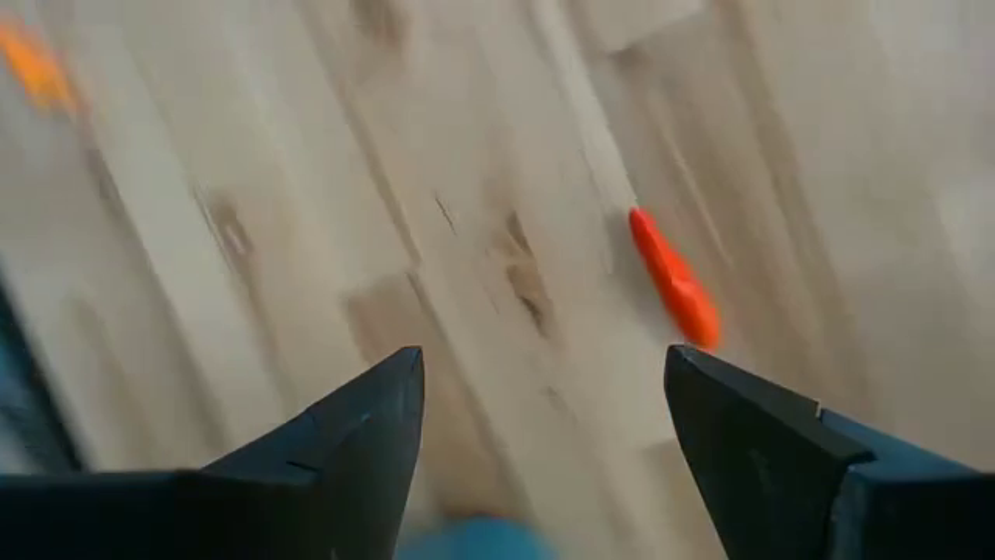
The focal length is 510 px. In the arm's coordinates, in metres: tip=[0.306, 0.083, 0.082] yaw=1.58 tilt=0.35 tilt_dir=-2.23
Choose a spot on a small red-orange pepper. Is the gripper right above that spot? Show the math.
Small red-orange pepper: pixel (673, 279)
Spot straight below the gripper: (599, 297)
Offset right in the image ≈ 0.027 m
Offset up in the image ≈ 0.009 m
Image right, in the arm's axes = (cos(yaw), sin(yaw)) = (cos(1.58), sin(1.58)) = (-0.009, 1.000)
Image up, in the arm's axes = (-sin(yaw), cos(yaw)) = (-1.000, -0.009)
Move = offset right * image right + offset up * image up = 0.027 * (-0.009, 1.000) + 0.009 * (-1.000, -0.009) = (-0.009, 0.027) m
Target = tip + move = (0.306, 0.083) + (-0.009, 0.027) = (0.297, 0.110) m
Distance to move = sqrt((-0.009)^2 + 0.027^2) = 0.028 m
Lined up (within 0.02 m)? 0.028 >= 0.02, so no
